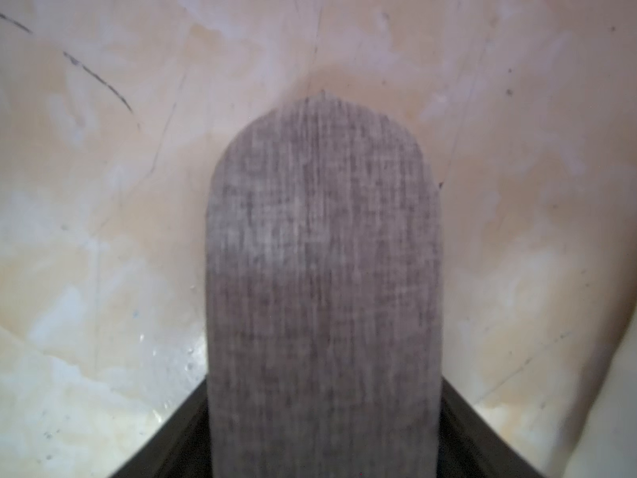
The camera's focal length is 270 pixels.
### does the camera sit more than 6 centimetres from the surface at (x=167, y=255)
yes

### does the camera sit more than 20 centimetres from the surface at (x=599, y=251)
no

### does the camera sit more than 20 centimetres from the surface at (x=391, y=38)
no

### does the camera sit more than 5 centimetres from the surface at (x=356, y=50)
yes

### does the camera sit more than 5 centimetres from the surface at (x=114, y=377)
yes

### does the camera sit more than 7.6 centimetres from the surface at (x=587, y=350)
yes

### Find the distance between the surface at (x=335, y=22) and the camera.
8.2 centimetres

